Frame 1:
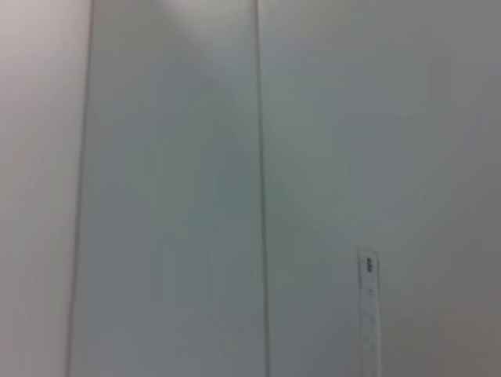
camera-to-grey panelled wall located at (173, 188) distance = 67.6 cm
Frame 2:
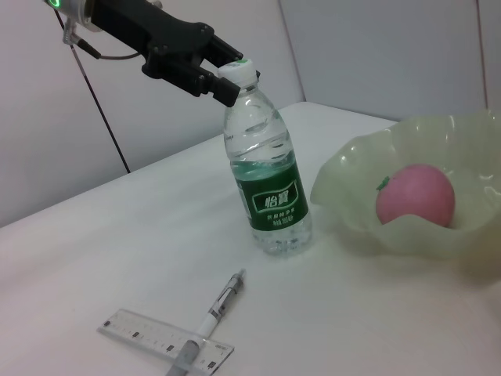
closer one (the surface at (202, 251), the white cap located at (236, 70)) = the white cap located at (236, 70)
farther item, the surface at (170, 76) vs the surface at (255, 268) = the surface at (255, 268)
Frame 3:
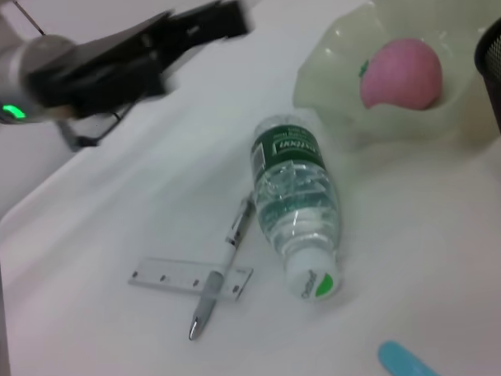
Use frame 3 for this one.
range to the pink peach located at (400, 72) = 38.6 cm
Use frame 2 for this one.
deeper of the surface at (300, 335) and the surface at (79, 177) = the surface at (79, 177)
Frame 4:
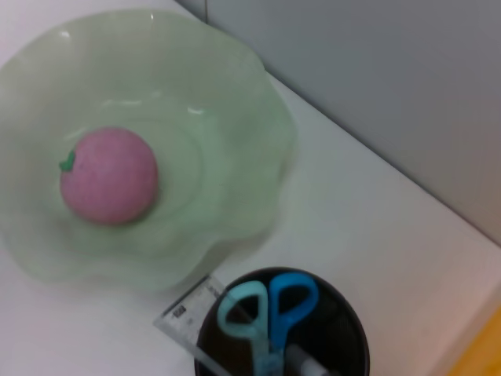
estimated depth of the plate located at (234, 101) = 37.0 cm
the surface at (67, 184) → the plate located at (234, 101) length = 13.7 cm
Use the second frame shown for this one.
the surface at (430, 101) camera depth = 60.4 cm
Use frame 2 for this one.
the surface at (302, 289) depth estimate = 40.3 cm
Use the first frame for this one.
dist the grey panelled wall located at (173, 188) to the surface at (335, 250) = 28.2 cm
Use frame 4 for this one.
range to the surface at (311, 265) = 35.0 cm
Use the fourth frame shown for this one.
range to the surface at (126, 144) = 31.7 cm
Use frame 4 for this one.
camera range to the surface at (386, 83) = 33.3 cm
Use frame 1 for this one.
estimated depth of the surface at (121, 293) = 70.8 cm
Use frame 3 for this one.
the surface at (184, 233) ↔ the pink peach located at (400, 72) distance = 24.3 cm
